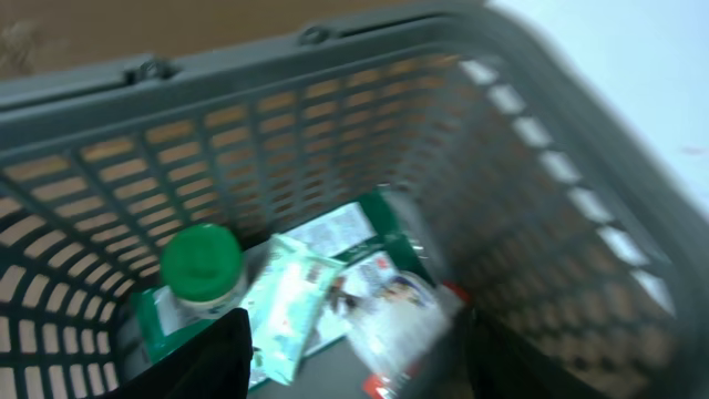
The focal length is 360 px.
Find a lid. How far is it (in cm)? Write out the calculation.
Location: (201, 262)
Endpoints: (161, 263), (240, 263)
Size in pixels = 240 - 161 = 79 px
Actual size ≈ 6.8 cm
Depth = focal length * actual size / size in pixels = 360 * 6.8 / 79 = 31.0 cm
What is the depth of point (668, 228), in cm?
22.3
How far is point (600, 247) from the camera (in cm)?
26.5
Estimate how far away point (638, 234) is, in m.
0.237
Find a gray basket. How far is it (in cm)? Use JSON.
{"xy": [239, 136], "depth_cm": 27.2}
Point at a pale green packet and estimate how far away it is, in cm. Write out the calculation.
Location: (311, 270)
Endpoints: (264, 373), (317, 255)
Size in pixels = sqrt((317 - 264)^2 + (373 - 255)^2) = 129 px
Actual size ≈ 12.8 cm
Depth = focal length * actual size / size in pixels = 360 * 12.8 / 129 = 35.7 cm
